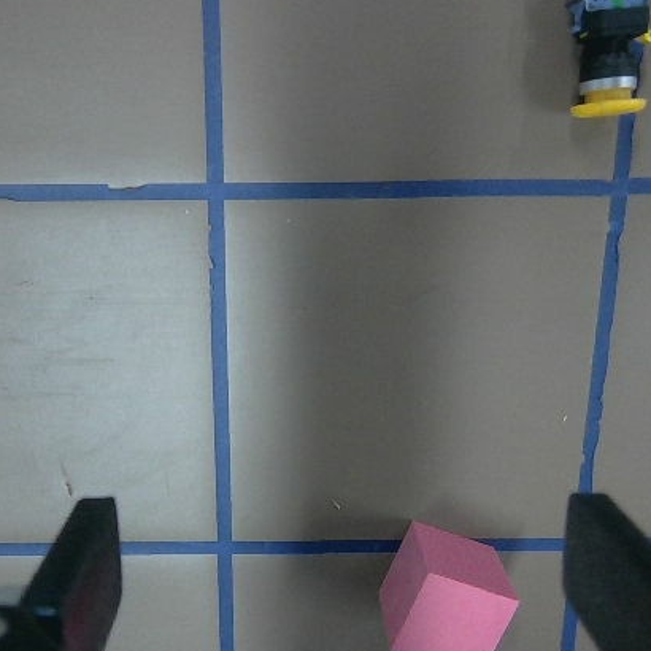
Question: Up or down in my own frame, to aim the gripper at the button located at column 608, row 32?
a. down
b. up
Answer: b.

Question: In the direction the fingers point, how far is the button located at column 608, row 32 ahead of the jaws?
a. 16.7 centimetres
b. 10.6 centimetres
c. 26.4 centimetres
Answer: c.

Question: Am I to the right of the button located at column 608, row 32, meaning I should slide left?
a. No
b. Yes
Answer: a.

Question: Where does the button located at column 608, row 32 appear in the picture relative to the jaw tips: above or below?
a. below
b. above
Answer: b.

